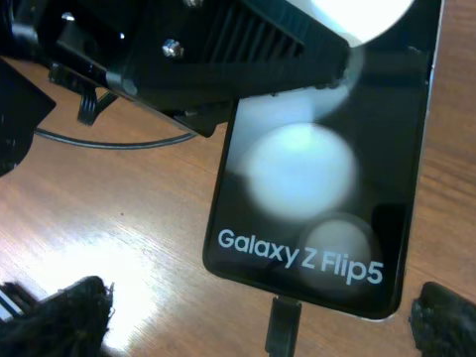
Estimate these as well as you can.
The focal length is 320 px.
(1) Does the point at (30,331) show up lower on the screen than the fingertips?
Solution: yes
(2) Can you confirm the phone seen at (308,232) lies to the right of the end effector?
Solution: yes
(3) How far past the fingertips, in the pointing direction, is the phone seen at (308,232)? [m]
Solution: 0.02 metres
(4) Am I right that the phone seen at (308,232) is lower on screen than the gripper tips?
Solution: no
